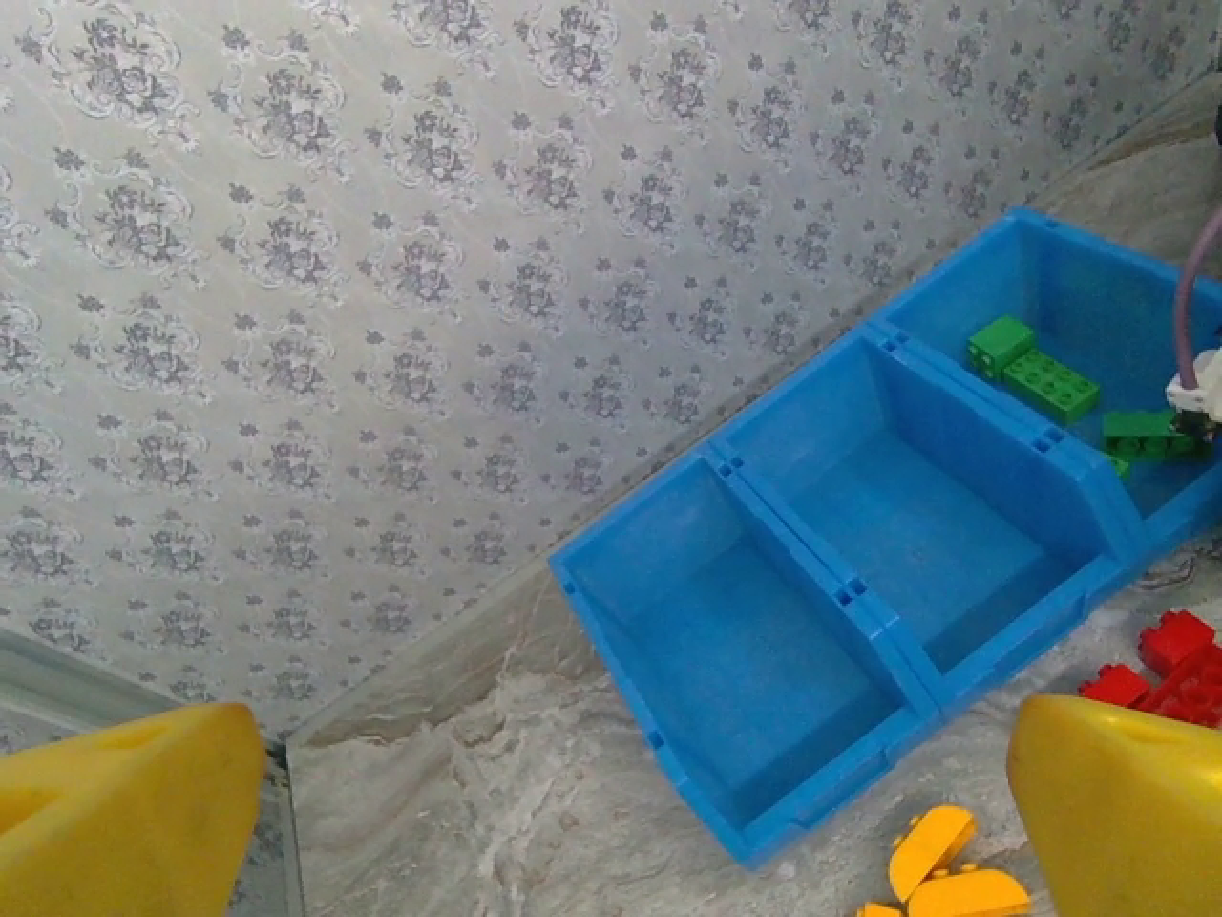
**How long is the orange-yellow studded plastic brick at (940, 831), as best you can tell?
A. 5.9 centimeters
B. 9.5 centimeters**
A

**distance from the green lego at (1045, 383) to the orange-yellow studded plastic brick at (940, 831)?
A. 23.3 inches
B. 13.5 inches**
B

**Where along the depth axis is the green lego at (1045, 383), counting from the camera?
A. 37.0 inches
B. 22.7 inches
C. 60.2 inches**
B

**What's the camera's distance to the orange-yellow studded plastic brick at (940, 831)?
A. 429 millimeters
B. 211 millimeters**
A

